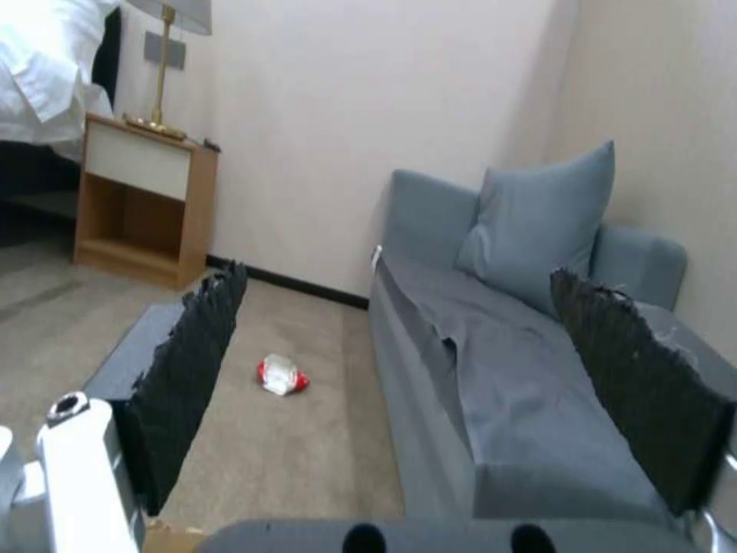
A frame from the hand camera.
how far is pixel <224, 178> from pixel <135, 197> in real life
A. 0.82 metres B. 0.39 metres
B
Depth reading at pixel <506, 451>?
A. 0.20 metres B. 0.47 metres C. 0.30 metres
B
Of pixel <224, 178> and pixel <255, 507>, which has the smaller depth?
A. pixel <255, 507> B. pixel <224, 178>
A
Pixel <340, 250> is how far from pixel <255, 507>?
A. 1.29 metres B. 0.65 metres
A
